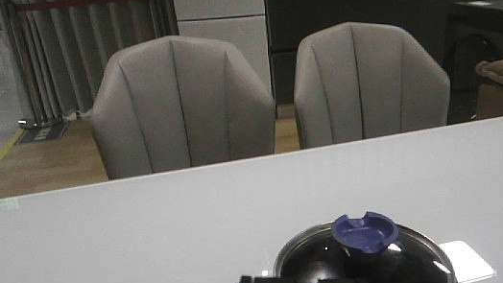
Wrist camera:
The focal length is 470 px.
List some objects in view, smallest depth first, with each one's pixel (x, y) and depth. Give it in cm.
- beige chair: [167, 103]; 134.4 cm
- beige chair: [353, 81]; 144.8 cm

